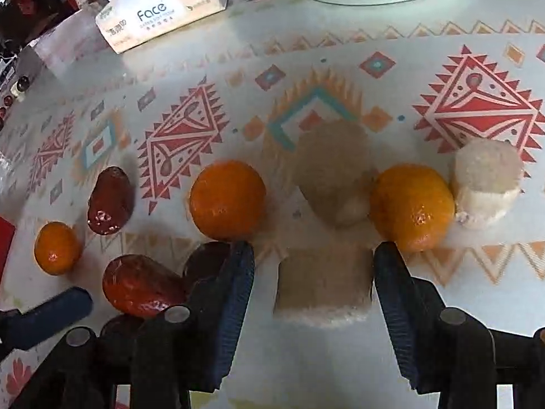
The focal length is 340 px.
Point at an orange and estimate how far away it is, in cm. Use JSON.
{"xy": [411, 202], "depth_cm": 11.1}
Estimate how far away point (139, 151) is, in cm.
21.7
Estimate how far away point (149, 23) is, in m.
0.296
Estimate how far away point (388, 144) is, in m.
0.163
